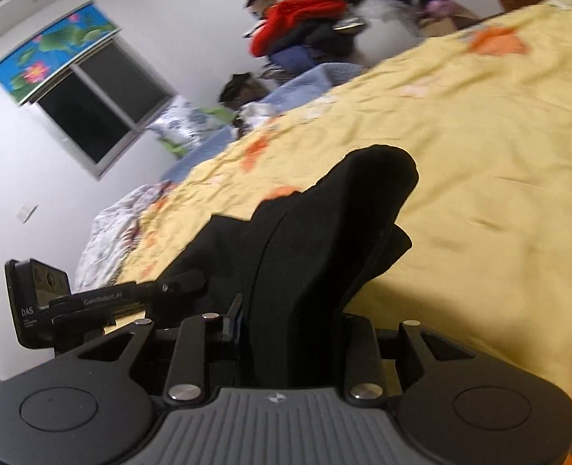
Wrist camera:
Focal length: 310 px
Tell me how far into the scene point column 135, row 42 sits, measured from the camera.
About 2.555m.

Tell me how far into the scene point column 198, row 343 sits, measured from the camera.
About 0.077m.

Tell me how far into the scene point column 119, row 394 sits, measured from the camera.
About 0.051m.

